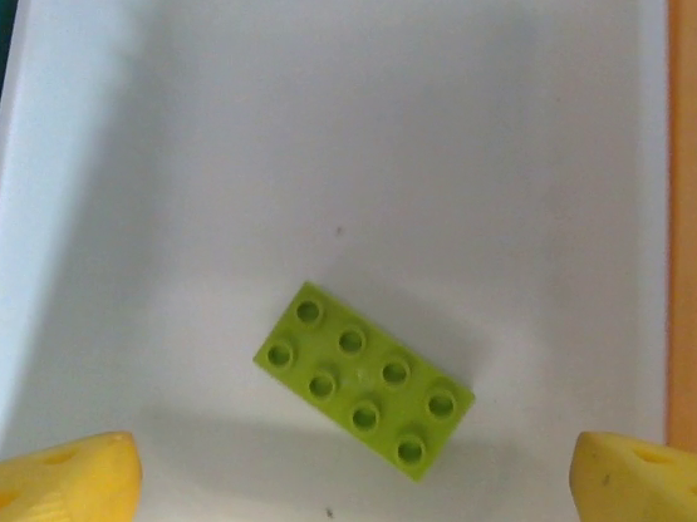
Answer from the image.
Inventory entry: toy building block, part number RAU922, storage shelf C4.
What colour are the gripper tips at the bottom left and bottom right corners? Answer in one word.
Yellow
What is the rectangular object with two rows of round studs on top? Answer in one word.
Brick
Let me know the depth of point (652, 446).
It's about 8.2 cm away.
Compare the depth of the white tray seen at (204, 153) and point (535, 185). Which is farther?
The white tray seen at (204, 153), I'd say.
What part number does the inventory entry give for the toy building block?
RAU922
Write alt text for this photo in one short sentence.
A lime green toy brick lies in a white tray between two yellow gripper tips.
Checking: how far is point (469, 351) from my camera right now?
It's 16.4 cm away.
